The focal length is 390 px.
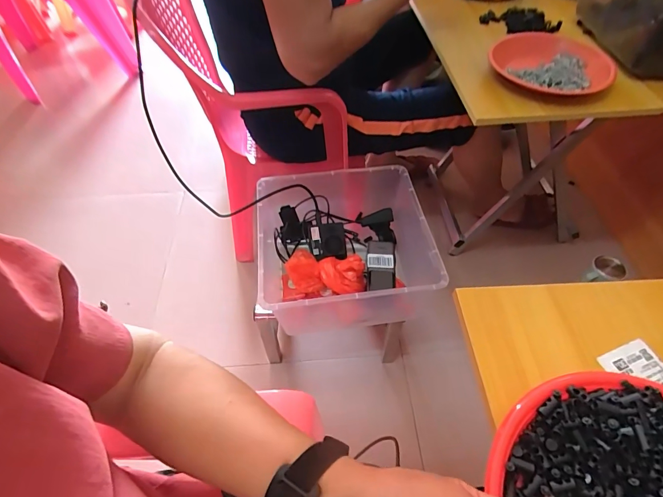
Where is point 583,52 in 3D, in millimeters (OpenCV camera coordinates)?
(450, -351, 676)

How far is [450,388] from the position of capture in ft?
2.901

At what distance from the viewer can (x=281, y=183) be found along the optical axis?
2.466ft

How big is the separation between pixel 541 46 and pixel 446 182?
600mm

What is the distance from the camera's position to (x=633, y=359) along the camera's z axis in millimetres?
373

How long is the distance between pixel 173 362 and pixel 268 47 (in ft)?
1.468

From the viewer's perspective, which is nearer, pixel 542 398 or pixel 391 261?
pixel 542 398

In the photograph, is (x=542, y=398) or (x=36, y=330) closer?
(x=36, y=330)

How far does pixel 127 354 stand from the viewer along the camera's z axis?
0.310 m

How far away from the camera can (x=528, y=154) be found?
1.214 metres

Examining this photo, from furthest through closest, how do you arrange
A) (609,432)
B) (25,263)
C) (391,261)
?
(391,261)
(609,432)
(25,263)

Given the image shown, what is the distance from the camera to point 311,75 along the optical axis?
0.622 metres

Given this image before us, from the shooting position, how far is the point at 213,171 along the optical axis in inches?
49.53

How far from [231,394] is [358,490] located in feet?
0.403

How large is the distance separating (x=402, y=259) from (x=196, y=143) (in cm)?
78.6

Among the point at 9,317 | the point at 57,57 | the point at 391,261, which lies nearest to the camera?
the point at 9,317

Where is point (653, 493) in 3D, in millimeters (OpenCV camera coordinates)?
(237, 180, 277)

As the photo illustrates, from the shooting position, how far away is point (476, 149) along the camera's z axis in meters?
1.204

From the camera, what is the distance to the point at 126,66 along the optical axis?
1.618m

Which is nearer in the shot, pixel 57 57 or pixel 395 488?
pixel 395 488

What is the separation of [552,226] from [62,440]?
48.84 inches

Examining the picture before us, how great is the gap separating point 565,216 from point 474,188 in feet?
0.905

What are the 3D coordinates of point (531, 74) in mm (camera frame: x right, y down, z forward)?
(339, -295, 644)
